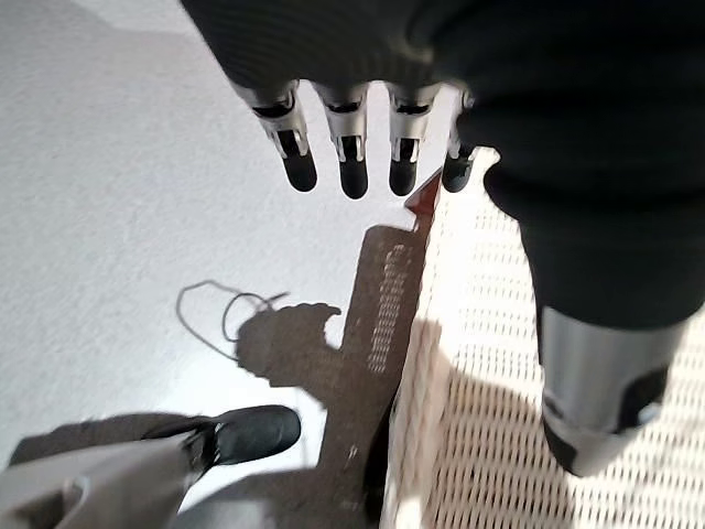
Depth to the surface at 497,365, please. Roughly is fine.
222 millimetres.
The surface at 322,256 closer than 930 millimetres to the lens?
Yes.
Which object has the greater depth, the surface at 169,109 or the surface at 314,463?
The surface at 169,109.
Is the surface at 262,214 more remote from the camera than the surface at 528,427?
Yes.
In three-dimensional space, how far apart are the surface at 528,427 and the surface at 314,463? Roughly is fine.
345 millimetres.
